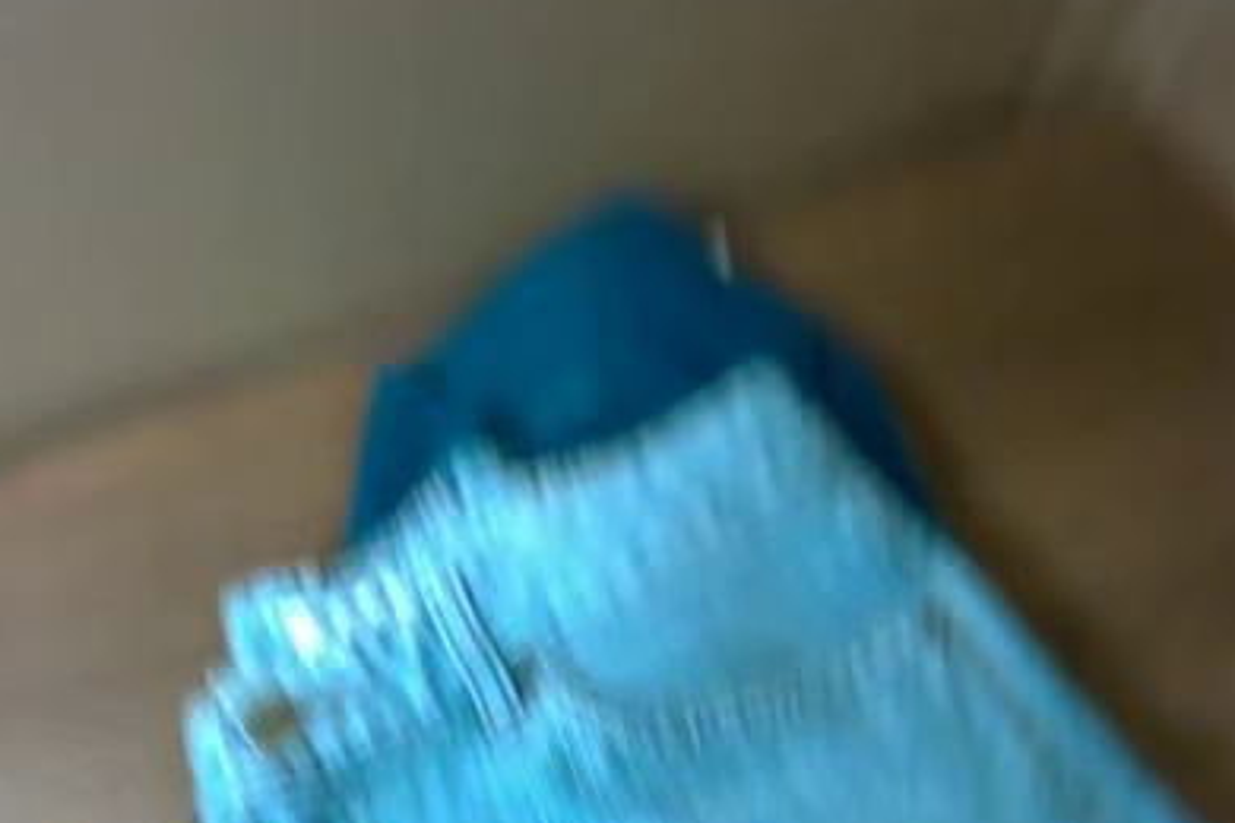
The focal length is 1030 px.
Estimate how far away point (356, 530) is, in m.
0.35
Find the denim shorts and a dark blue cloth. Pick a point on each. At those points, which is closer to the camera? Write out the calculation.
Denim shorts: at (657, 764), depth ≈ 28.9 cm
Dark blue cloth: at (609, 324), depth ≈ 35.4 cm
Comparison: 28.9 < 35.4
Answer: denim shorts
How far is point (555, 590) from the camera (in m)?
0.31
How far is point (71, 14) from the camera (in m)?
0.27
